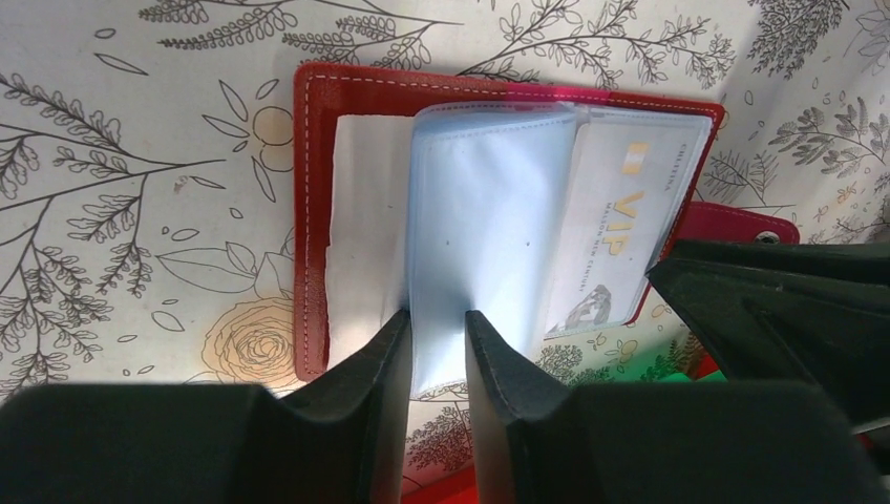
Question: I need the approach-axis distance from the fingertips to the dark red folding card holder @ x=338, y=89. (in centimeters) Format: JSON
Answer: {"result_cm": 2.6}

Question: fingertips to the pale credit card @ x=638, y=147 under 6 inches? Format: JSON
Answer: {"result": true}

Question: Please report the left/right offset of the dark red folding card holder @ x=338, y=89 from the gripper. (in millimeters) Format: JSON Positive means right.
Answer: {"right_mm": -26}

